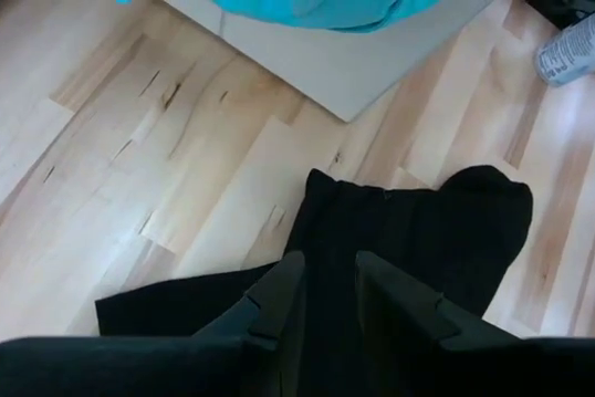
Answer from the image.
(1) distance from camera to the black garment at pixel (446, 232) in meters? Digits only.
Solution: 0.34
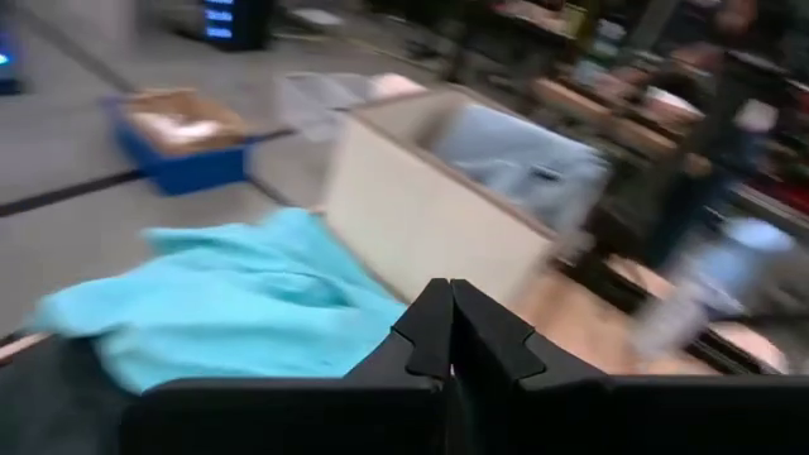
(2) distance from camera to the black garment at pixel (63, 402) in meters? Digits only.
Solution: 0.34
